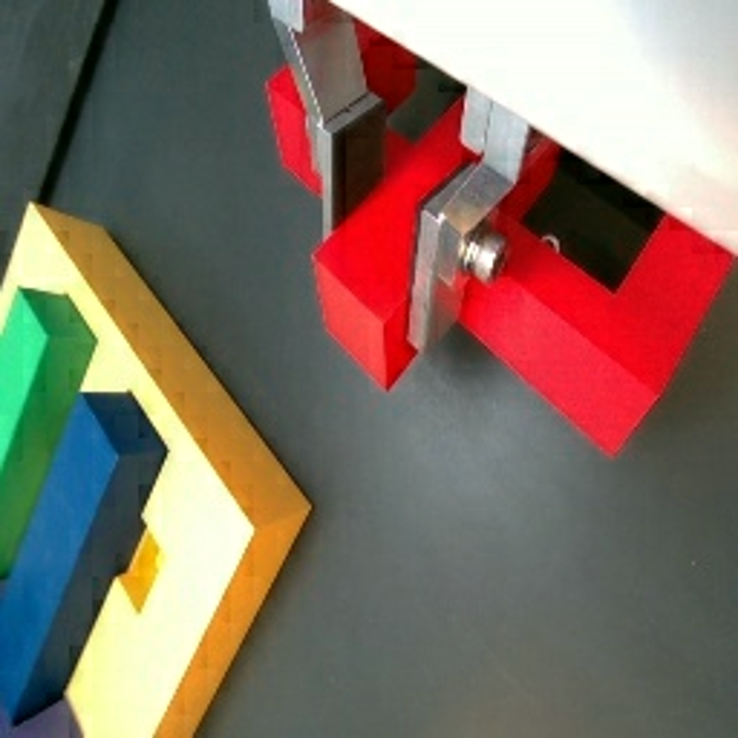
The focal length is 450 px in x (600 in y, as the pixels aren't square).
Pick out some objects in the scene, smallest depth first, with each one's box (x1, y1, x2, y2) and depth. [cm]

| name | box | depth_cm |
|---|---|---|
| yellow puzzle board | [0, 205, 308, 738] | 21.3 |
| blue block | [0, 395, 164, 724] | 21.4 |
| green block | [0, 291, 95, 579] | 23.5 |

